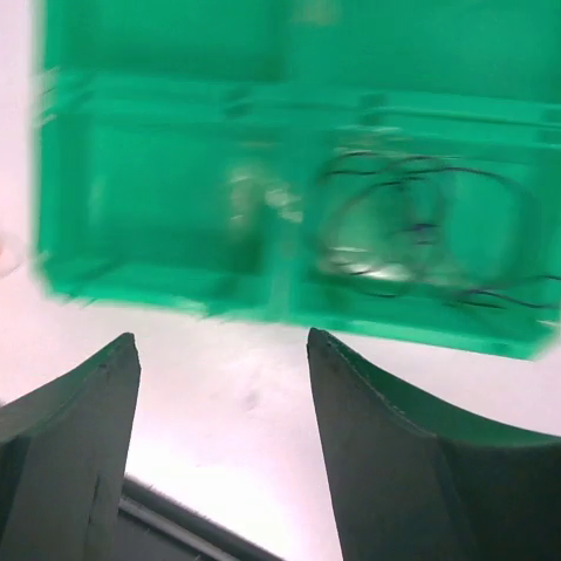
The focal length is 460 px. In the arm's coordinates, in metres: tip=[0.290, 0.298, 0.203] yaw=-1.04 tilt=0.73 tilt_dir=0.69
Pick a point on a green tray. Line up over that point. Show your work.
Green tray: at (204, 121)
Where the gripper would land: (255, 282)
Offset right in the image: about -0.028 m
Offset up in the image: about 0.090 m
Image right, in the arm's axes = (cos(yaw), sin(yaw)) = (cos(-1.04), sin(-1.04)) = (0.506, -0.862)
Image up, in the arm's axes = (-sin(yaw), cos(yaw)) = (0.862, 0.506)
Move = offset right * image right + offset up * image up = -0.028 * (0.506, -0.862) + 0.090 * (0.862, 0.506) = (0.063, 0.070) m
New position = tip + move = (0.290, 0.298) + (0.063, 0.070) = (0.353, 0.368) m
Length of the move = sqrt(0.063^2 + 0.070^2) = 0.094 m
Lined up before the move (within 0.02 m)? 0.094 >= 0.02, so no
